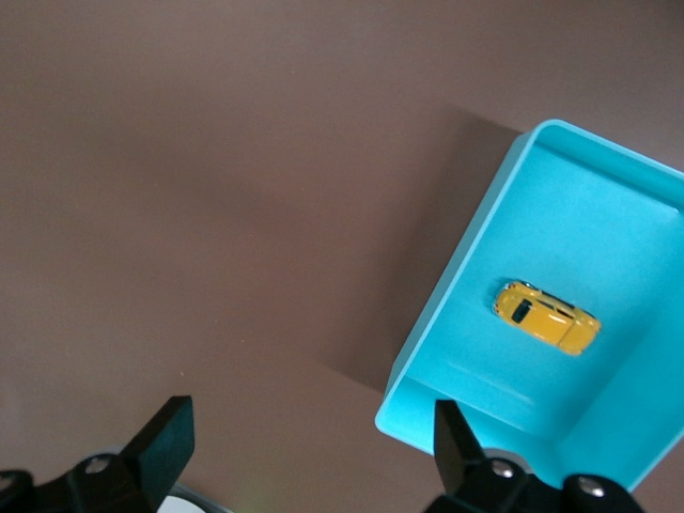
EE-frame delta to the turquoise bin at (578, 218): Right by 9.8 inches, up by 2.8 inches, forward by 10.1 inches
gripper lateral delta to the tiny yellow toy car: Right by 7.7 inches
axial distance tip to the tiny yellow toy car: 9.7 inches
